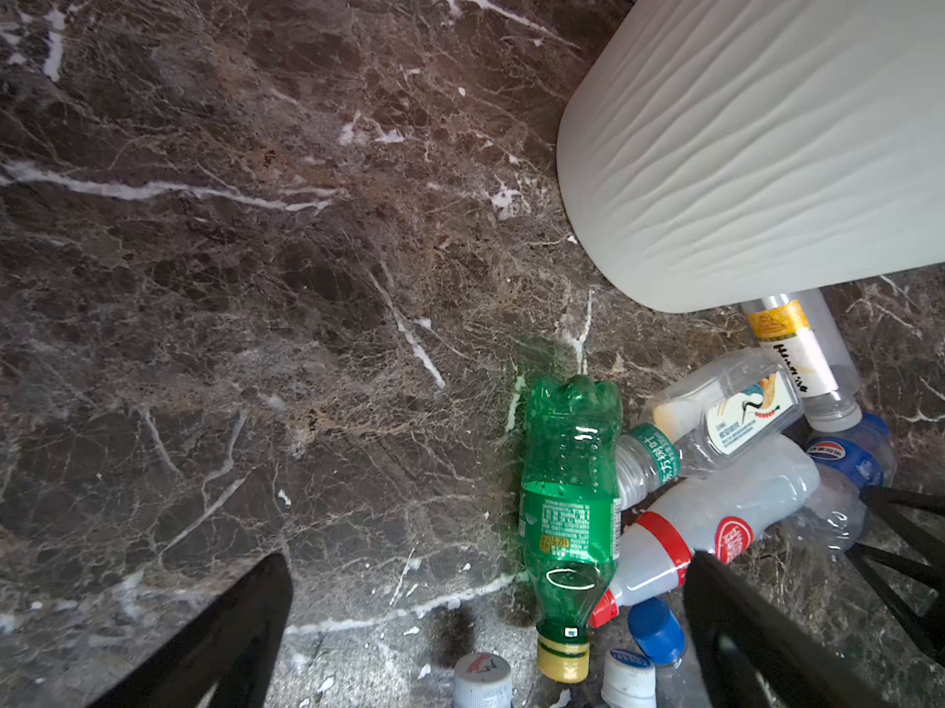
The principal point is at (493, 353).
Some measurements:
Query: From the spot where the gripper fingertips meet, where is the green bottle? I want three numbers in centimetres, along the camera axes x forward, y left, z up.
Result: (14.2, -5.3, 0.7)
